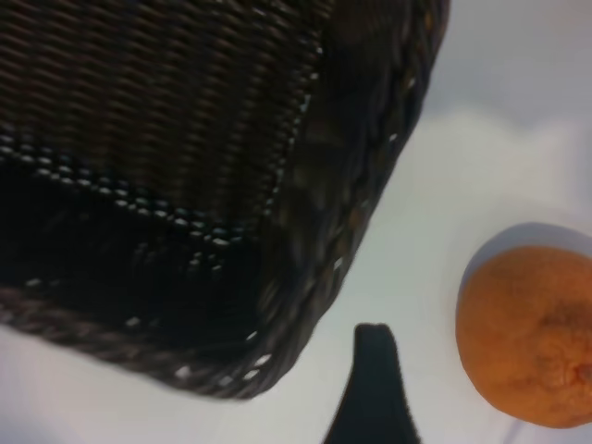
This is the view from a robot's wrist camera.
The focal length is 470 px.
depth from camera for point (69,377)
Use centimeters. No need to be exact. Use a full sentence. Looking through the camera, point (69,377) is about 28 cm away.
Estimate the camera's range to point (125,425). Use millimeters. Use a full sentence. The distance between the lens and point (125,425) is 275 mm.
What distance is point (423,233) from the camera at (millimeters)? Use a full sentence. Looking through the camera, point (423,233) is about 252 mm away.
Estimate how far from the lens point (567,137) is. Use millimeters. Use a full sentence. Seen from the camera, point (567,137) lies at a depth of 241 mm.
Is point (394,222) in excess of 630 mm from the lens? Nope.
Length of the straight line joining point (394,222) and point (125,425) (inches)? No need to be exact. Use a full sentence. The estimated distance from point (125,425) to point (394,222) is 8 in.
